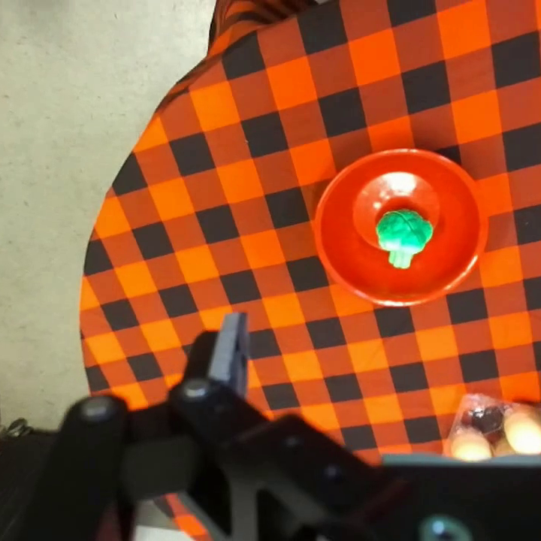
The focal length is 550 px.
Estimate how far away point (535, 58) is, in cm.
50.0
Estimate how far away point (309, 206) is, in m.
0.60
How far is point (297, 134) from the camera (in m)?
0.56
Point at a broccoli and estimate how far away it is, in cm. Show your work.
Location: (404, 234)
Endpoints: (380, 219), (420, 251)
Span in pixels = √((420 − 380)² + (251 − 219)²) = 51 px
Physical span ≈ 5.1 cm
Depth = focal length × physical span / span in pixels = 550 × 5.1 / 51 = 55.0 cm
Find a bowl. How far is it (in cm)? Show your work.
Location: (450, 271)
Endpoints: (316, 248), (481, 208)
Span in pixels = √((481 − 316)² + (248 − 208)²) = 170 px
Physical span ≈ 16.2 cm
Depth = focal length × physical span / span in pixels = 550 × 16.2 / 170 = 52.4 cm
